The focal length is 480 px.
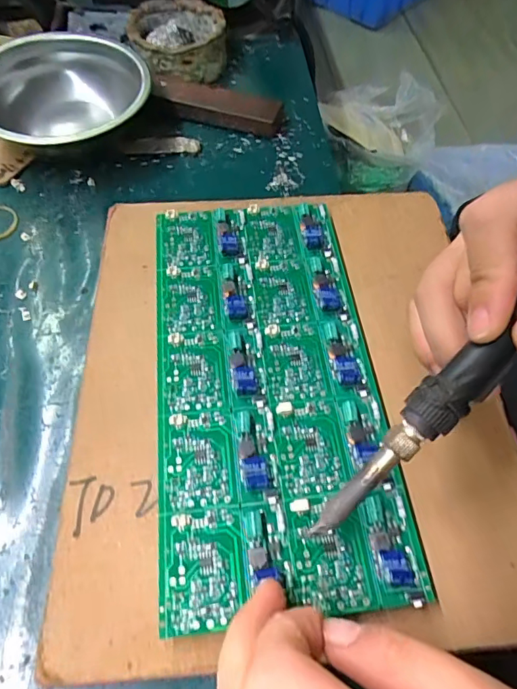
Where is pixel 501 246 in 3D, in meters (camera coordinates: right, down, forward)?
(0.083, -0.033, 0.162)

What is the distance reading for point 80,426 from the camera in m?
0.235

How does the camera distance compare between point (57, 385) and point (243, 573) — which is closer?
point (243, 573)

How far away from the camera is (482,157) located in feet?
3.073

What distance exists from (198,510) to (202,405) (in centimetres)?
4.9

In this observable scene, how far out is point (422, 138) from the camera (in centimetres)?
80.1

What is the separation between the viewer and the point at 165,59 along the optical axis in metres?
0.398

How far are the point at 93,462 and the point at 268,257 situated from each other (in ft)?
0.474

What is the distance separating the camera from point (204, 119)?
1.260ft

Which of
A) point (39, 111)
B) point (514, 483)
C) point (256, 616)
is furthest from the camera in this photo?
point (39, 111)

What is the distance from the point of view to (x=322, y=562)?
0.194 meters

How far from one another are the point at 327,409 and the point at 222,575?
0.086 m

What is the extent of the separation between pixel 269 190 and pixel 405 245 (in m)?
0.111

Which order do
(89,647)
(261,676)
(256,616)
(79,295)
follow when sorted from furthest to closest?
(79,295) → (89,647) → (256,616) → (261,676)

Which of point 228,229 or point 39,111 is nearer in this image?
point 228,229

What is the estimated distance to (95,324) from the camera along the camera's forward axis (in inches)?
10.32

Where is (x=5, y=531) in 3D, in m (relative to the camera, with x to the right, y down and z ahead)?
(-0.117, 0.086, 0.224)

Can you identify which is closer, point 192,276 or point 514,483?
point 514,483

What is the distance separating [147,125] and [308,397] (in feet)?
0.883

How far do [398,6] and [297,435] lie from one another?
2.393m

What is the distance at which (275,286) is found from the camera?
0.876 feet

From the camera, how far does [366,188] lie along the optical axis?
0.680 metres

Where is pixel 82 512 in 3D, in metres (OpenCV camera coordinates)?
(-0.078, 0.074, 0.214)
